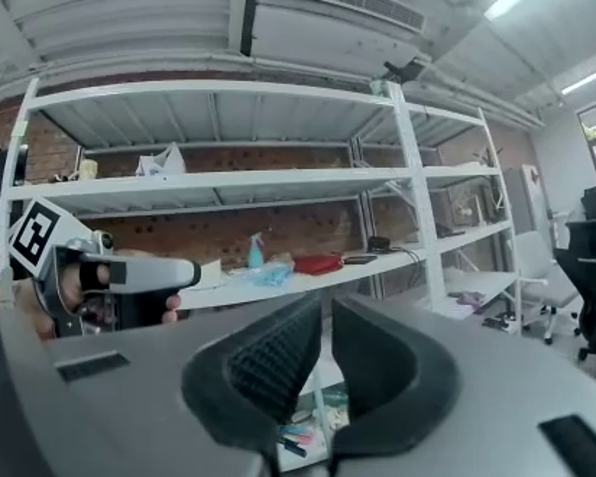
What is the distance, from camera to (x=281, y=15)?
929 mm

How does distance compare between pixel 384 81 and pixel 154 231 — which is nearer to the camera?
pixel 384 81

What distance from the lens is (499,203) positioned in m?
1.423

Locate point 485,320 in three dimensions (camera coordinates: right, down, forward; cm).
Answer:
(150.0, 76.4, 144.0)

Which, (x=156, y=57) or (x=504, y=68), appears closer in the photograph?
(x=156, y=57)

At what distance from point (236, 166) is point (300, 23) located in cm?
107.3

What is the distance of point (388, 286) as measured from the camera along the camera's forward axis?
1656mm

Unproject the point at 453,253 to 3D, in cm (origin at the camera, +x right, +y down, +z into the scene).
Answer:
(145.0, 20.3, 179.2)

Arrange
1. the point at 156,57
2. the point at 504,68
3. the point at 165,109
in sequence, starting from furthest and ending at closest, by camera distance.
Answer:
the point at 504,68, the point at 156,57, the point at 165,109

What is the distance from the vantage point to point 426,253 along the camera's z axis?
3.209 ft

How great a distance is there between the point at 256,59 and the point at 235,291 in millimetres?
1579

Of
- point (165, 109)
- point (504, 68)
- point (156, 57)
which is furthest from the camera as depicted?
point (504, 68)

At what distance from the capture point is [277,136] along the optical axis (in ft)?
4.480

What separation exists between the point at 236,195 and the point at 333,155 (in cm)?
87.4

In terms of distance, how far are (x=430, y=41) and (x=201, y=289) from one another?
2.676 m

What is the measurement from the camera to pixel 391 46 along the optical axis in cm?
118.7

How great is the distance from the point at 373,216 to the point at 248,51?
1.700 m

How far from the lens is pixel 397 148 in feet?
5.606

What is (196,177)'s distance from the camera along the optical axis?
73.9 cm

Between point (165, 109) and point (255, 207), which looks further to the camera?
point (255, 207)

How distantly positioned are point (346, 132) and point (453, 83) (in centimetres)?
148.9

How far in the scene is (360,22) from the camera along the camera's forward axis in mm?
1031

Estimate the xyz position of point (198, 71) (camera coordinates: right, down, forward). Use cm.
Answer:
(-82.4, -124.6, 133.5)
